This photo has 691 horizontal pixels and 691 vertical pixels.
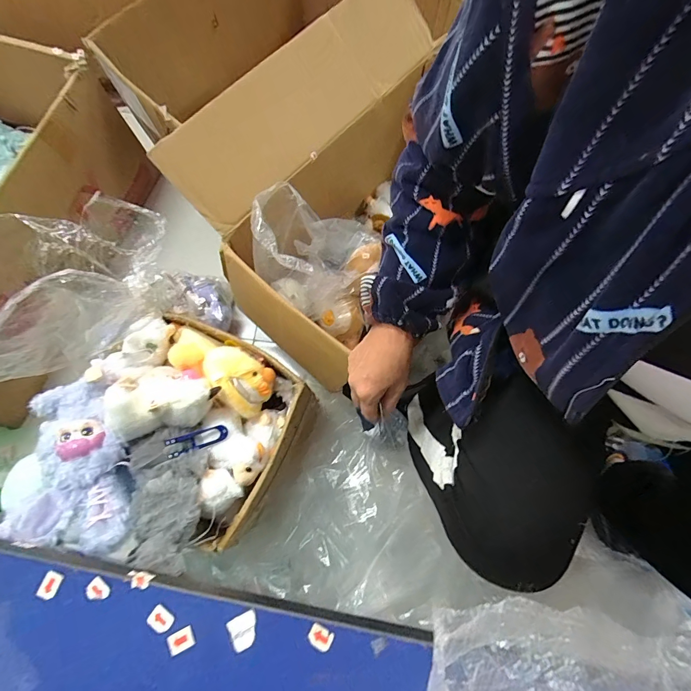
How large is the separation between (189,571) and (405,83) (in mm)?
854

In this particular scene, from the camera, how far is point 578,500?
13.25 inches

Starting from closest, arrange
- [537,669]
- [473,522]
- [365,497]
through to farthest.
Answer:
[537,669] < [473,522] < [365,497]

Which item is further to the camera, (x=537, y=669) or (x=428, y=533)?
(x=428, y=533)

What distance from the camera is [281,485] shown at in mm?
627

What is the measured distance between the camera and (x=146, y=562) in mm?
398

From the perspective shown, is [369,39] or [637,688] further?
[369,39]

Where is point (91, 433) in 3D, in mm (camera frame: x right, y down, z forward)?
(-325, 113, 475)

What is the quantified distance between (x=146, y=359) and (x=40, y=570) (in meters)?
0.372

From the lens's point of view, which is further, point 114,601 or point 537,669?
point 114,601

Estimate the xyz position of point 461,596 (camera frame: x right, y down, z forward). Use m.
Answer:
(0.148, 0.321, 0.474)

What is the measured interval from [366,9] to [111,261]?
56.7 cm

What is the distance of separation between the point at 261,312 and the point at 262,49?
0.871 metres

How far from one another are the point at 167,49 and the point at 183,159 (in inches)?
19.80

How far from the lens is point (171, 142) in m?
0.506

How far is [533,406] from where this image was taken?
1.172ft

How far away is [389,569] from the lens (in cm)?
47.4

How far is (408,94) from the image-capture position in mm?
677

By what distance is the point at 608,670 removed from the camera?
0.184 meters

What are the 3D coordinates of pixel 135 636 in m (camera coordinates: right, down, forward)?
(-0.112, 0.155, 0.198)

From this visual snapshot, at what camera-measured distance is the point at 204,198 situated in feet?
1.768

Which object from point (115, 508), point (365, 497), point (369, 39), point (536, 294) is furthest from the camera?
point (369, 39)
